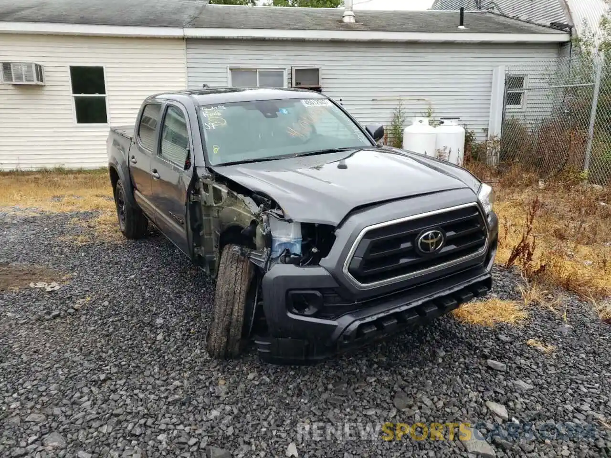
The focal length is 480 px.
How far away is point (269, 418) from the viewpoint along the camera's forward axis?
8.70ft

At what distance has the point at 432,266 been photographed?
9.10 feet

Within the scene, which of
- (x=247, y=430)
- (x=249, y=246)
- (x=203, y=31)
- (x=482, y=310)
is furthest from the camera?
(x=203, y=31)

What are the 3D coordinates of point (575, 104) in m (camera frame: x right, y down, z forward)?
(5.39, -2.48, 9.55)

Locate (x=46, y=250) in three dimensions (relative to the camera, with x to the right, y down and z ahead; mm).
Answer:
(-3094, 253, 5723)

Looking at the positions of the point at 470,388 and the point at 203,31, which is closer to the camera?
the point at 470,388

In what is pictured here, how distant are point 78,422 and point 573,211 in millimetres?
6401

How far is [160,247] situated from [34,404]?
10.1 feet

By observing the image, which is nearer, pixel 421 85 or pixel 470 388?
pixel 470 388

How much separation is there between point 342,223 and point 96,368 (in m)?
1.93

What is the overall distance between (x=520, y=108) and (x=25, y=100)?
41.5 feet

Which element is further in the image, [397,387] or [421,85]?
[421,85]

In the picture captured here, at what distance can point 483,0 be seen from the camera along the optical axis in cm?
1702

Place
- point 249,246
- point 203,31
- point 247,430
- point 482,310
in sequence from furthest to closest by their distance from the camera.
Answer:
point 203,31 → point 482,310 → point 249,246 → point 247,430

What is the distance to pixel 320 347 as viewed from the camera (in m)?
2.62

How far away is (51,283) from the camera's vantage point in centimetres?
464

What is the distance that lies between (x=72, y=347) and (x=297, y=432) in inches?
73.8

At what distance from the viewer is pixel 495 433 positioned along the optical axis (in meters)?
2.49

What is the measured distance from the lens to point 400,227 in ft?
8.63

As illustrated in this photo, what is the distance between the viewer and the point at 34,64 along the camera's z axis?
11.1 metres

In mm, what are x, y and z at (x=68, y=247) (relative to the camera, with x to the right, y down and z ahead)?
(-2875, 228, 5809)

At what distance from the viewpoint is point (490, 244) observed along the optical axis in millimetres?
3156

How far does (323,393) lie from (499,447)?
98 cm
